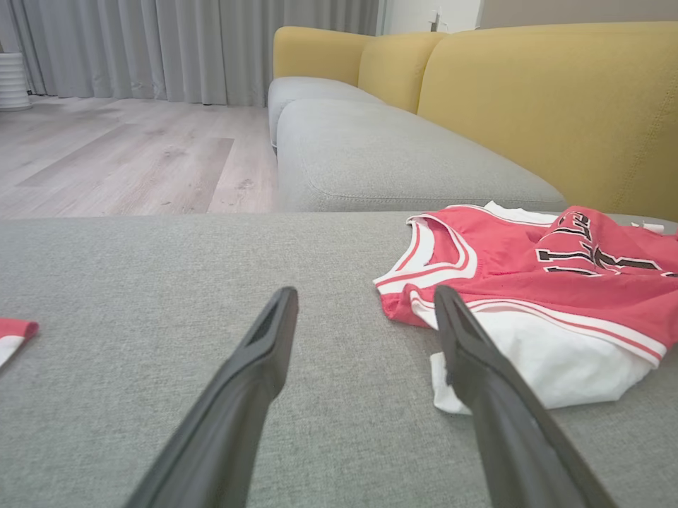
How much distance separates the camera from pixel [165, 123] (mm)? 2439mm.
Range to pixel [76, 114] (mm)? 2463mm.
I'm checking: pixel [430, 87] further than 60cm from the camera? Yes.
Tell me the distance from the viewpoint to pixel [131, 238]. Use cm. 31.8cm.
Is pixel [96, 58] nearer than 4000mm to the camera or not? Yes.
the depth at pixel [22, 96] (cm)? 243.1cm.
